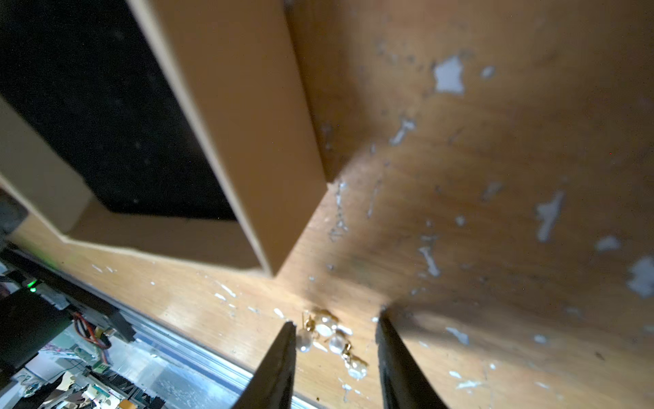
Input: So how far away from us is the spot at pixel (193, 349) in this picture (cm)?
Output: Roughly 22.1 cm.
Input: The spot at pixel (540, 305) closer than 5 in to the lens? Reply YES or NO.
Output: YES.
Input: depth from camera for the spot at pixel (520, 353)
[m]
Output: Roughly 0.076 m.
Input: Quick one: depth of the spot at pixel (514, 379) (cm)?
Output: Roughly 8.4 cm.
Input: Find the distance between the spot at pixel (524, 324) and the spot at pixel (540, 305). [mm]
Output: Roughly 9 mm.
